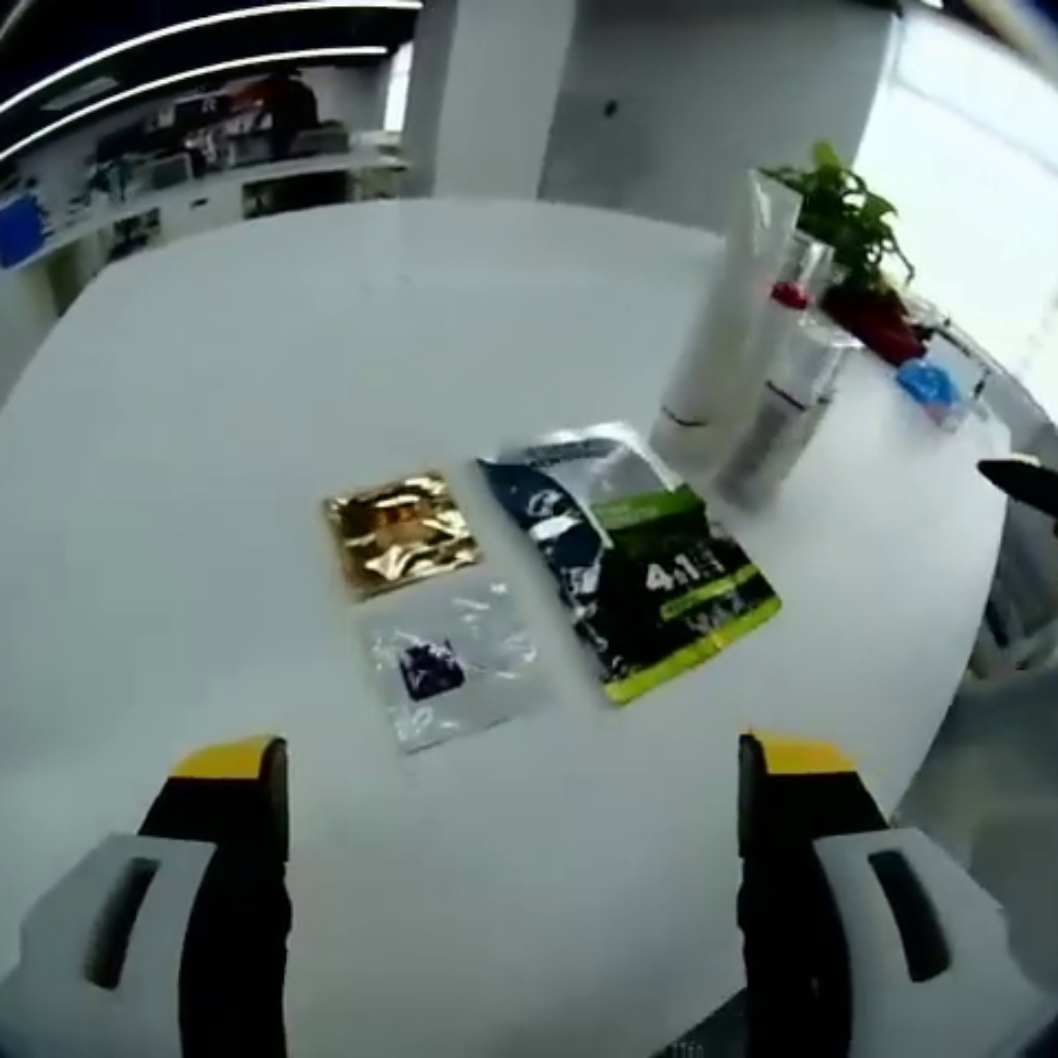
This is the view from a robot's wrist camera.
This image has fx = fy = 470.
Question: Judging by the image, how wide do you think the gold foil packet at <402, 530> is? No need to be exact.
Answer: roughly 63 millimetres

